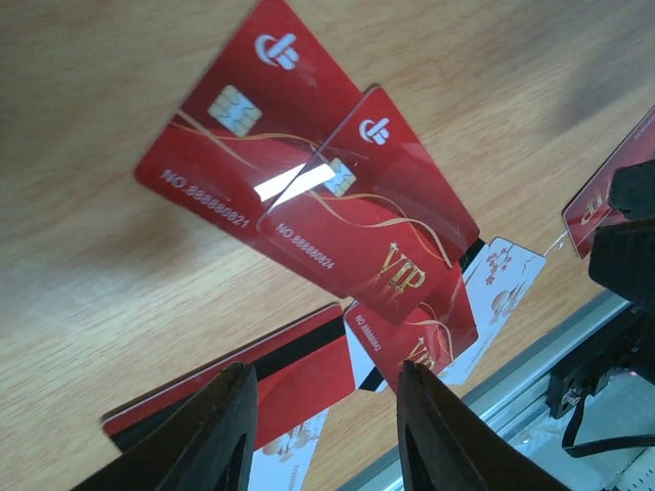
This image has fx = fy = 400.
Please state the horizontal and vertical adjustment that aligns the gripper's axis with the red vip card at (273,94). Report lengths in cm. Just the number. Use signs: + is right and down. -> -1.4, -6.2
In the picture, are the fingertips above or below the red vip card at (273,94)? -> below
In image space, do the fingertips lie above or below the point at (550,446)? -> above
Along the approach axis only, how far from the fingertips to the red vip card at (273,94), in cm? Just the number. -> 3.4
